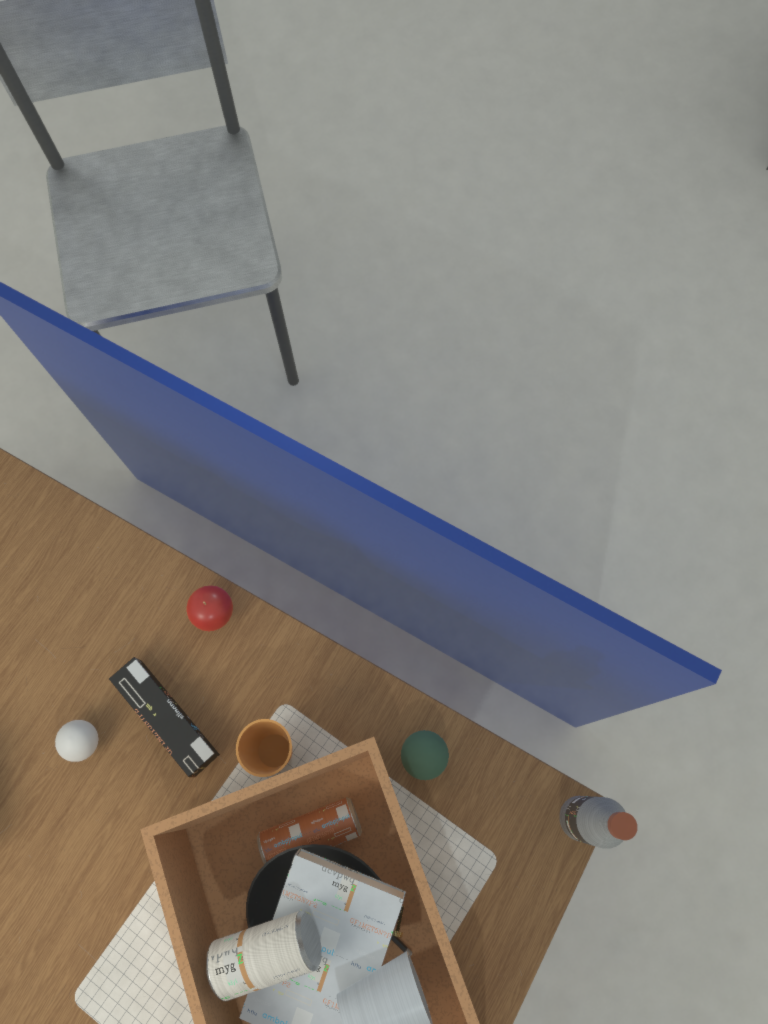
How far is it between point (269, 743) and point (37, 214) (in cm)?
176.9

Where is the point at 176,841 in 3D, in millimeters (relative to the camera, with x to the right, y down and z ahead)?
(-270, 429, 1103)

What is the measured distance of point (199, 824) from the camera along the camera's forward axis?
46.20 inches

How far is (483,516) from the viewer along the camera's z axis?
2.032 metres

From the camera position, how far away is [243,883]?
3.773 feet

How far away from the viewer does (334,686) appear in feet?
4.051

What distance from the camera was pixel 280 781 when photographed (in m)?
1.031

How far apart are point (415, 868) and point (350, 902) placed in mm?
94

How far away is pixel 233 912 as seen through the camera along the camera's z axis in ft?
3.737

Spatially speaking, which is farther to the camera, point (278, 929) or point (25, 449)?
point (25, 449)

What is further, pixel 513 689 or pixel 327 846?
pixel 513 689

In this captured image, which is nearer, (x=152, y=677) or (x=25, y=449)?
(x=152, y=677)

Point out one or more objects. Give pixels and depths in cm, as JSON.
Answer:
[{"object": "cup", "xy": [386, 996], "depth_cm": 95.6}]

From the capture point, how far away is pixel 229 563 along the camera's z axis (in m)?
2.002

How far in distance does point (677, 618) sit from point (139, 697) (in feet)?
4.178

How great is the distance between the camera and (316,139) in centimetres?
237.6

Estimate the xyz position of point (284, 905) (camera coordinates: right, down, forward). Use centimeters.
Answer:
(-12.1, 47.8, 102.9)

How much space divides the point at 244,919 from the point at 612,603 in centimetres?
114.6
